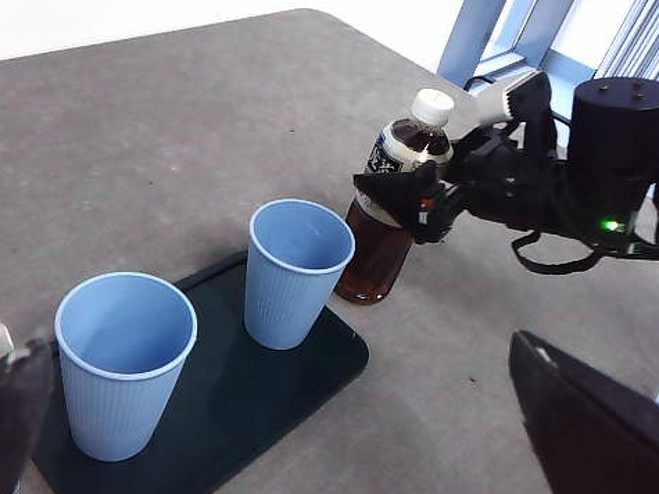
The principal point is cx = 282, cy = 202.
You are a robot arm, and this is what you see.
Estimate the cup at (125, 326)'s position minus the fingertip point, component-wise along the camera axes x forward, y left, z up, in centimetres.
30.4, 10.7, -5.5

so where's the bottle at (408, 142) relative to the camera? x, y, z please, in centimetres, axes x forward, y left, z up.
50.0, -10.0, 4.8

